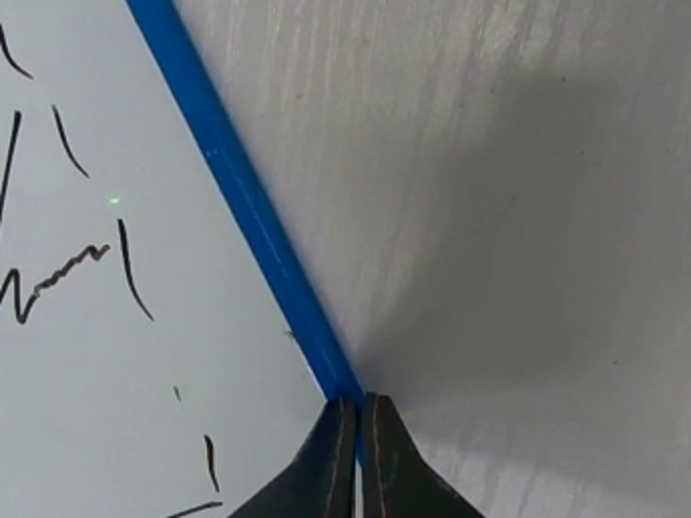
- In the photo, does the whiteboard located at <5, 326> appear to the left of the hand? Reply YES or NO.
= YES.
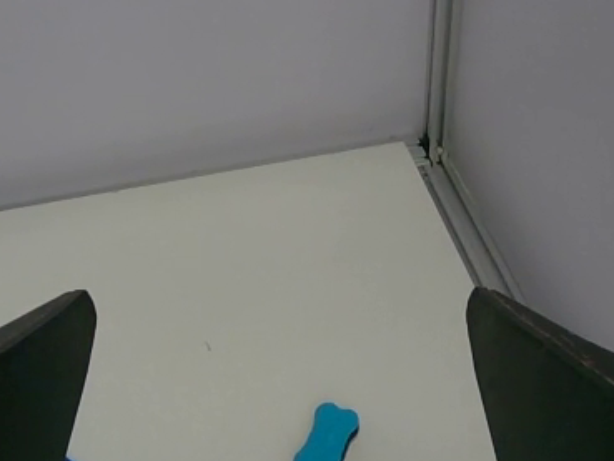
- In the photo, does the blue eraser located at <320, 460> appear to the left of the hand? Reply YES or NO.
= NO.
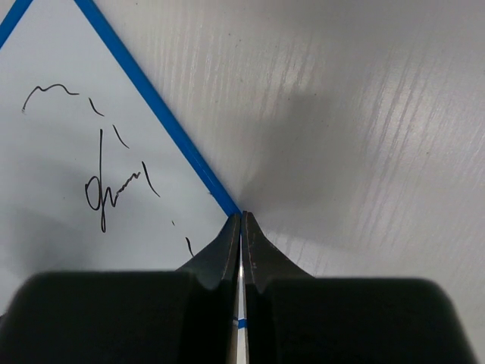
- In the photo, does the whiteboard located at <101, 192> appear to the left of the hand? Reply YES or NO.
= YES.
